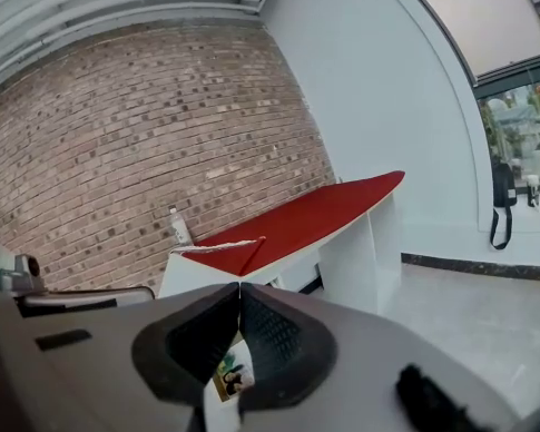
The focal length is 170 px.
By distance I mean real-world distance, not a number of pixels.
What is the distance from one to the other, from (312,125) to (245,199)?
90.9 centimetres

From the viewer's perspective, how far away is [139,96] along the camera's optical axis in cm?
69.4

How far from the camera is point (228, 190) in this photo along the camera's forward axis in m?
1.008

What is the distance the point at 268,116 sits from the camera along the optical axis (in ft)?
3.735

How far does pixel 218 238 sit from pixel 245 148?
620 mm

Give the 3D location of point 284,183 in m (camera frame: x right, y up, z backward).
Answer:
(0.107, 0.235, -1.205)

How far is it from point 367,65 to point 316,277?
155.6cm

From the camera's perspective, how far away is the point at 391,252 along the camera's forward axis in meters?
0.988

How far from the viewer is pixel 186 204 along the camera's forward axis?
2.906 ft

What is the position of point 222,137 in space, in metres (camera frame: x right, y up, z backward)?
(-0.296, 0.503, -0.974)

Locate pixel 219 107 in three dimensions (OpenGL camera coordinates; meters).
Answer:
(-0.316, 0.727, -0.955)

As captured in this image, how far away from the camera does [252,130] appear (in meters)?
1.076

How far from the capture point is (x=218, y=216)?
3.224ft

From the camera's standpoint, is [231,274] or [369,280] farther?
[369,280]

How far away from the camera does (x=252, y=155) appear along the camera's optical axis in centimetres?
107.9

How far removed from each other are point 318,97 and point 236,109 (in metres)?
0.720

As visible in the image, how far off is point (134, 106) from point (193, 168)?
1.843 feet

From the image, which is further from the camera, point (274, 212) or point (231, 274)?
point (274, 212)

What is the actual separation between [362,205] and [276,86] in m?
1.187

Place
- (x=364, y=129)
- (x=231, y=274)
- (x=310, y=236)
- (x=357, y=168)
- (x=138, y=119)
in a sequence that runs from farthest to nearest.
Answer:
(x=357, y=168) → (x=364, y=129) → (x=138, y=119) → (x=310, y=236) → (x=231, y=274)

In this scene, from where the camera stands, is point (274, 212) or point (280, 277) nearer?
point (280, 277)

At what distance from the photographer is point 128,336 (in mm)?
39

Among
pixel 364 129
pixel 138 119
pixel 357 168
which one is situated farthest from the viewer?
pixel 357 168
